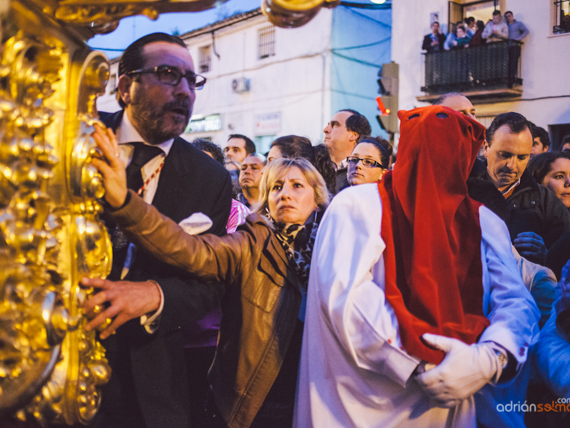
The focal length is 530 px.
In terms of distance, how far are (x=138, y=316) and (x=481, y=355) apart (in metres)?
1.14

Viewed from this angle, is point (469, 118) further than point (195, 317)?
Yes

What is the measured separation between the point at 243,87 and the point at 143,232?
1885 cm

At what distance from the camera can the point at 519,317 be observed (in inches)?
77.3

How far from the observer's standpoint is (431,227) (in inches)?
78.8

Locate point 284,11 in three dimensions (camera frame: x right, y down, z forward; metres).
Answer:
(0.00, -0.45, 1.18)

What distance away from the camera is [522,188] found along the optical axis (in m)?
3.54

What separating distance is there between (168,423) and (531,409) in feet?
5.23

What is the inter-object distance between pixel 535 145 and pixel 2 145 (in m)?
5.88

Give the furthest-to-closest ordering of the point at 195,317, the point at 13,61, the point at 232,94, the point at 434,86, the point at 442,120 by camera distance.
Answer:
the point at 232,94
the point at 434,86
the point at 442,120
the point at 195,317
the point at 13,61

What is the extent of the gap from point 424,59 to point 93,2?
15.2 metres

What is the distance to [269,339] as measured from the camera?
221 cm

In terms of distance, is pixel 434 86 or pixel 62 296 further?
pixel 434 86

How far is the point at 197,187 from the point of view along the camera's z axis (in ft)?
6.07

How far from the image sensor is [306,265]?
248 cm

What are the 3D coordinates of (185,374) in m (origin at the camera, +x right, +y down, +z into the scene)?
(-0.36, 0.58, 1.92)

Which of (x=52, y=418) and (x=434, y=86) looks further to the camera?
(x=434, y=86)

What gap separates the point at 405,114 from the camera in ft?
7.58

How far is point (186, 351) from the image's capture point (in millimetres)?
2409

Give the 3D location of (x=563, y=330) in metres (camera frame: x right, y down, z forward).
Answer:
(1.13, 0.47, 2.20)

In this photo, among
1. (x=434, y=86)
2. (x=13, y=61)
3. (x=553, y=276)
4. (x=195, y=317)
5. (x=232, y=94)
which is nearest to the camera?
(x=13, y=61)

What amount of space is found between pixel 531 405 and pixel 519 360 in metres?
0.65

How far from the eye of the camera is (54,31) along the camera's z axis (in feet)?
3.63
